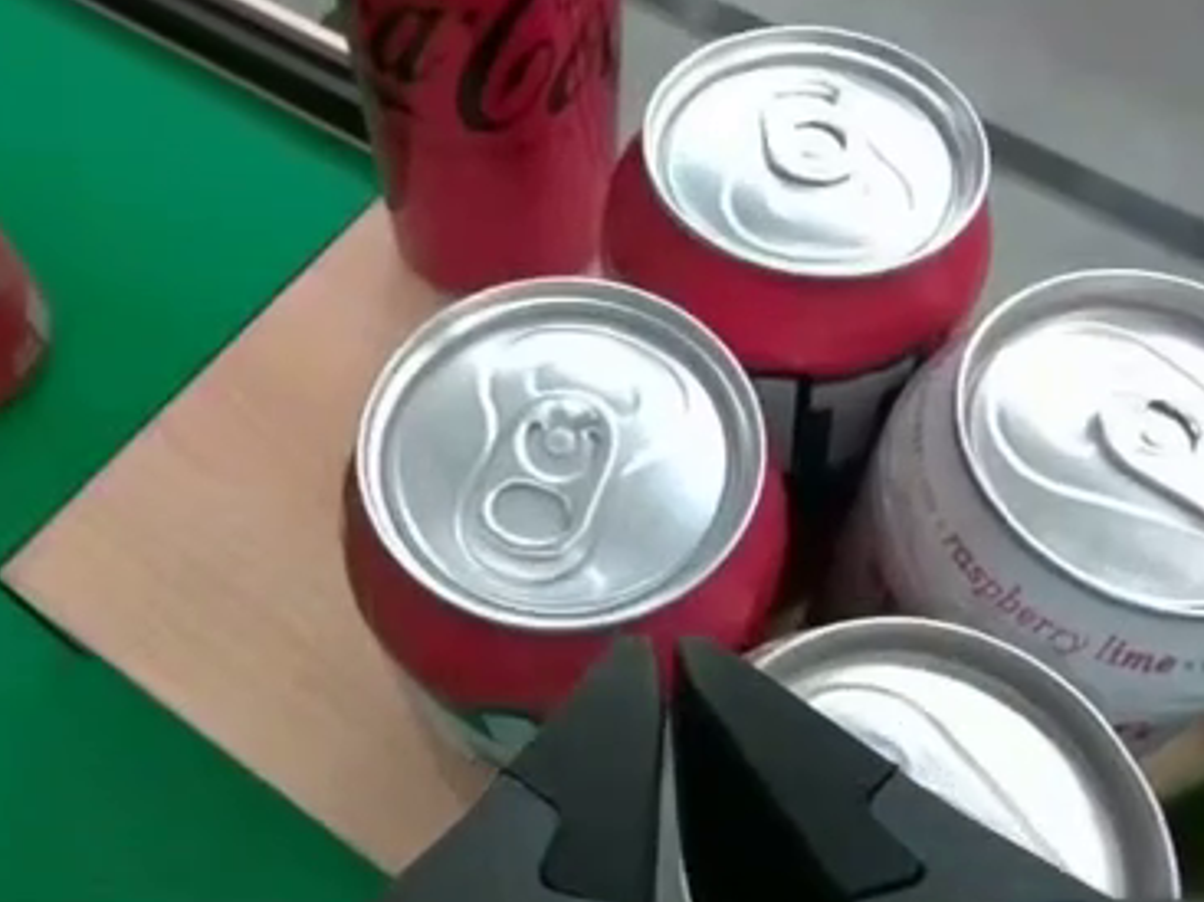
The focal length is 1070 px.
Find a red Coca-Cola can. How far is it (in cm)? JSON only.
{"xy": [474, 60], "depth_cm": 22.5}
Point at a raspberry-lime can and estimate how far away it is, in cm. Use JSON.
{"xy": [1149, 467], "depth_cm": 13.6}
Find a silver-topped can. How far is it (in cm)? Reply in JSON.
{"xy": [979, 746], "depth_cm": 12.1}
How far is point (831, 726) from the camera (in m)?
0.08
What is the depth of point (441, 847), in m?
0.06
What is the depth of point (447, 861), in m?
0.06
